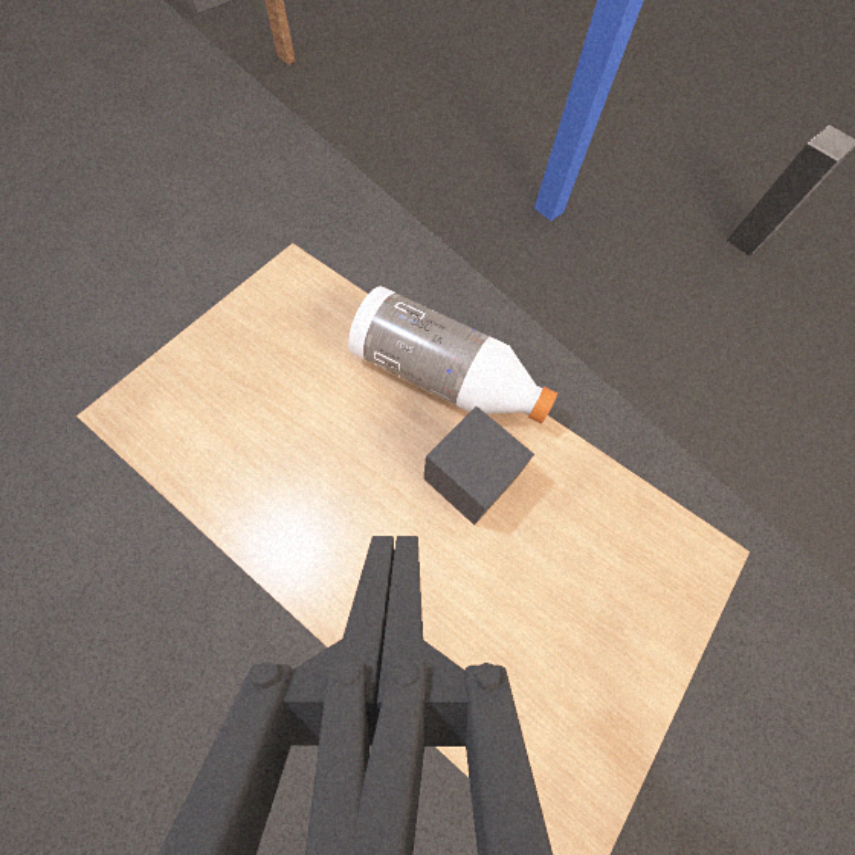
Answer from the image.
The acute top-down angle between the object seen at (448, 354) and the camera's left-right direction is 28 deg.
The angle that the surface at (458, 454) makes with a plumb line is 90 deg.
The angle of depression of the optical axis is 66 deg.
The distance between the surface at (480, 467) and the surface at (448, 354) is 9.9 cm.
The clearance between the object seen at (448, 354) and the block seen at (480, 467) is 0.8 cm.
